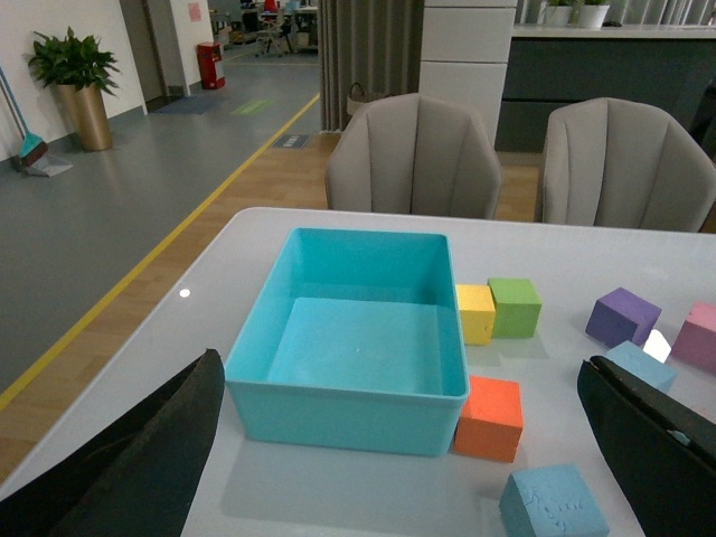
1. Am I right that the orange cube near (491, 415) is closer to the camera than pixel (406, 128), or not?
yes
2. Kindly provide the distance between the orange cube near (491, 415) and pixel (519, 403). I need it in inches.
around 1.4 in
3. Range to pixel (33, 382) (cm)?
around 152.3 cm
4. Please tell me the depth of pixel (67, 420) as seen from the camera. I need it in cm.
around 50.7 cm
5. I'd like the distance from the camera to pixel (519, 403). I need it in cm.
around 44.8 cm
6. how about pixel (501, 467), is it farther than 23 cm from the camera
yes
